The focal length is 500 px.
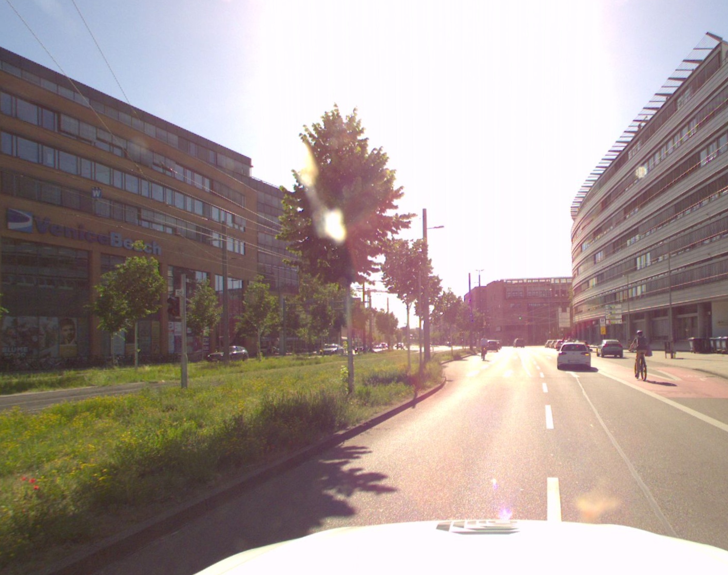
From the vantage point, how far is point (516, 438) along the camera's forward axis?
6944 millimetres

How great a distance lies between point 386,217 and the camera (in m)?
10.8

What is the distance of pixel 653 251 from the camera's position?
46358 millimetres

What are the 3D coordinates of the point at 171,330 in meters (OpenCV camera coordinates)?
(-20.04, 4.85, 59.89)

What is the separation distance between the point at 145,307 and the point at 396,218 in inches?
812

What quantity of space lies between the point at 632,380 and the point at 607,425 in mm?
10321

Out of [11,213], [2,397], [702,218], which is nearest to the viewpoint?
[2,397]

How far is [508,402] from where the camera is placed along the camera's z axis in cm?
1091

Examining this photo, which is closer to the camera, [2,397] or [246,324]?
[2,397]

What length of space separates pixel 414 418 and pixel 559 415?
284 centimetres

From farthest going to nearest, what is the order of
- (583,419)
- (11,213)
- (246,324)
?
(246,324)
(11,213)
(583,419)

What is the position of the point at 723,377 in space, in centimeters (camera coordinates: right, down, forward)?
(1403, 339, 1683)

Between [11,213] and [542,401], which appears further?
[11,213]

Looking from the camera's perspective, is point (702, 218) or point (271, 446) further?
point (702, 218)

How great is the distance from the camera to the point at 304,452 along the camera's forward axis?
6.31m

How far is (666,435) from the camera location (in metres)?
6.68

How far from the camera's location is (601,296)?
6512 cm

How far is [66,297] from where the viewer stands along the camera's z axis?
1978 inches

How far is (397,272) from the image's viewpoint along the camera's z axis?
72.0 ft

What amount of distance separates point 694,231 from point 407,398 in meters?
39.7

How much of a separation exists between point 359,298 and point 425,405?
56.2 m

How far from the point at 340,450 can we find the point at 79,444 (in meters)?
3.71

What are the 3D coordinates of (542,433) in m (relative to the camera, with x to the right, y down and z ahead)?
(2.80, 2.25, 7.27)
